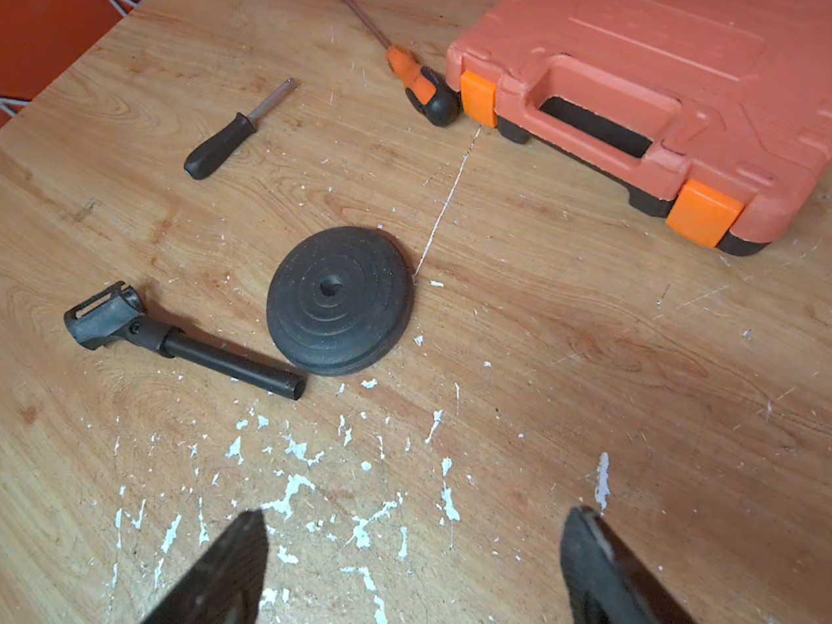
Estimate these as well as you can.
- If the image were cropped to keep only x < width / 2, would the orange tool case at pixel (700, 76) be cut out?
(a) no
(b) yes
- (b)
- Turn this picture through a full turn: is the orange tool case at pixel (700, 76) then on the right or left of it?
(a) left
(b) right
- (b)
